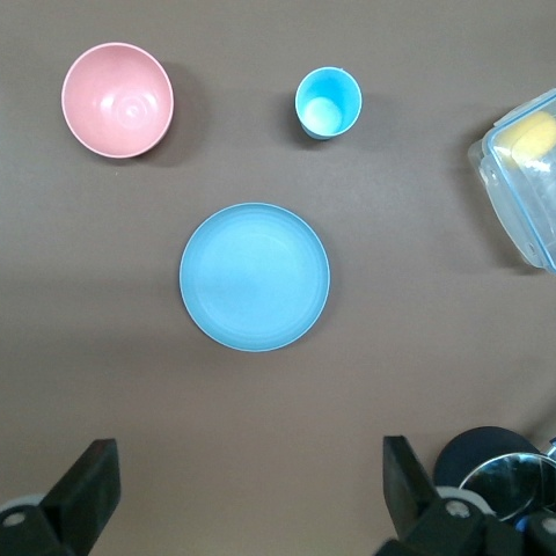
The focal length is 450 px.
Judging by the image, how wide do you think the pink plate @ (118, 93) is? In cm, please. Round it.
About 13 cm.
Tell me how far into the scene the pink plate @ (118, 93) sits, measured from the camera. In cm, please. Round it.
57 cm, roughly.
